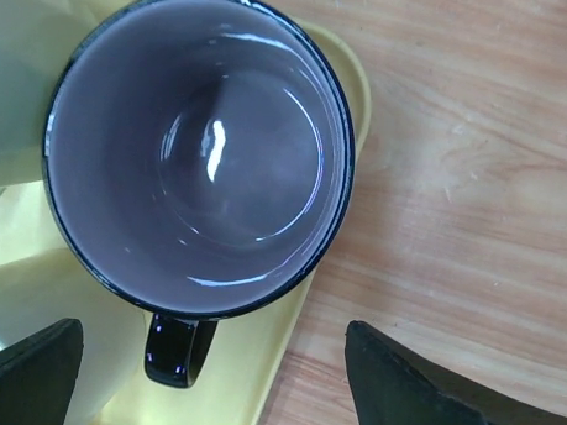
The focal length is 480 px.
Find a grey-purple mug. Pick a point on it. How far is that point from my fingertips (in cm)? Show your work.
Where the fingertips would meet: pixel (211, 334), depth ≈ 14.9 cm
Grey-purple mug: pixel (199, 141), depth ≈ 20.9 cm
Ahead = object depth − fingertip depth = 20.9 − 14.9 = 6.0 cm
Right of the fingertips ≈ -0.8 cm
Down from the fingertips ≈ -7.6 cm
Straight-line distance = √(ahead² + right² + down²) = √(6.0² + (-0.8)² + (-7.6)²) = 9.7 cm
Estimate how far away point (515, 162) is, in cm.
19.7
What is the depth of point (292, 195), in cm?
20.9
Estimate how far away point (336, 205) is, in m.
0.128
